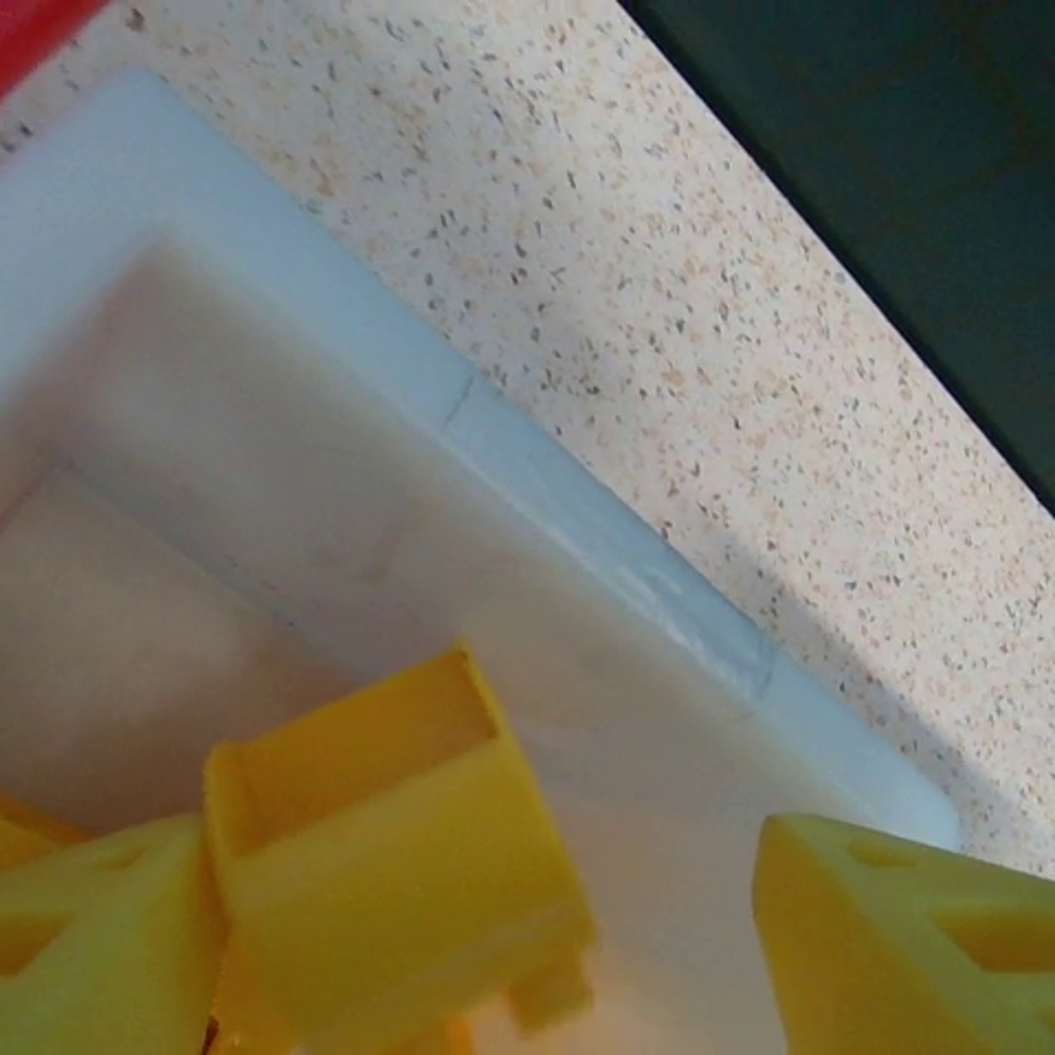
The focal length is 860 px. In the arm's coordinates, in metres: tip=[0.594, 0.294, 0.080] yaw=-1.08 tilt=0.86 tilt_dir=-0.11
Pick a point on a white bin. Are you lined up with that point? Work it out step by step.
White bin: at (135, 482)
Going straight down, the gripper lands at: (490, 855)
Error right in the image ≈ -0.035 m
Error up in the image ≈ 0.043 m
Image right, in the arm's axes = (cos(yaw), sin(yaw)) = (cos(-1.08), sin(-1.08)) = (0.471, -0.882)
Image up, in the arm's axes = (-sin(yaw), cos(yaw)) = (0.882, 0.471)
Move = error right × image right + error up × image up = -0.035 × (0.471, -0.882) + 0.043 × (0.882, 0.471) = (0.021, 0.051) m
Goal = tip + move = (0.594, 0.294) + (0.021, 0.051) = (0.615, 0.345) m
Length of the move = √(0.021² + 0.051²) = 0.055 m
Lined up (within 0.02 m)? 0.055 ≥ 0.02, so no
